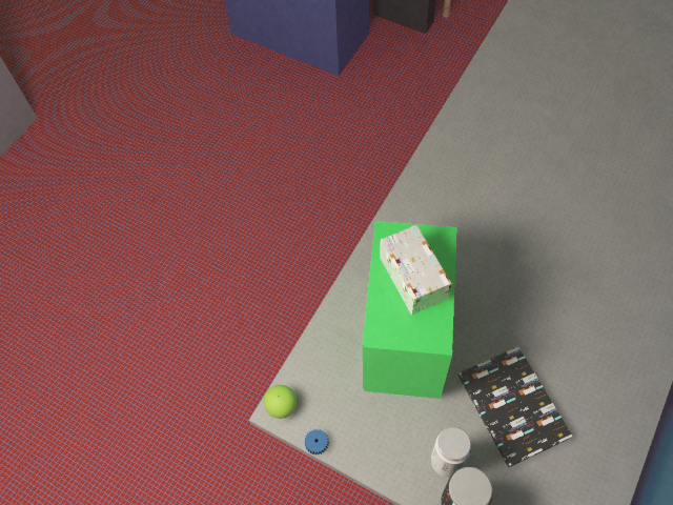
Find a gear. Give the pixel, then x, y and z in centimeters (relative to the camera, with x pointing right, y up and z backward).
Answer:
(319,439), at (-3.4, -36.5, -141.0)

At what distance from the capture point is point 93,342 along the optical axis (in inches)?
90.64

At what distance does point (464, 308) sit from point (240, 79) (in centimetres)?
164.5

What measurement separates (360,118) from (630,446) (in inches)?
65.20

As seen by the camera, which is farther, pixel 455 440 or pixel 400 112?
pixel 400 112

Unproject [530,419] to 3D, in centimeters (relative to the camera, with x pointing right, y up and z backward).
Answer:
(38.2, -32.8, -141.9)

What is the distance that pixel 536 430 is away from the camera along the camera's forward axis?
1407mm

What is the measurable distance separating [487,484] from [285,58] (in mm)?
2069

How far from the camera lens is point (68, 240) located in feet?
8.187

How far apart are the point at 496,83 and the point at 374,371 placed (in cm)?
89.9

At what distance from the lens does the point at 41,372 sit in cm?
225.7

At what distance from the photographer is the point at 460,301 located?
1.566 metres

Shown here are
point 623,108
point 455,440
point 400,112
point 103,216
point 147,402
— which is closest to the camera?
point 455,440

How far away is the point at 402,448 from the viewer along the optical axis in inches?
55.65

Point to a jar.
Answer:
[450, 451]

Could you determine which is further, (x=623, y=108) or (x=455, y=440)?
(x=623, y=108)

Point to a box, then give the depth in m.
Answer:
(414, 269), 1.264 m

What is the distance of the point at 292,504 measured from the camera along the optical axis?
2.034 m

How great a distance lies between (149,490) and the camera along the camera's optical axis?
2.067 meters

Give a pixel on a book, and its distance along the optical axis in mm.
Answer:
(514, 406), 1432 mm

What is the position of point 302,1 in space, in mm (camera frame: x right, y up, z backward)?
(-123, 900, -2588)
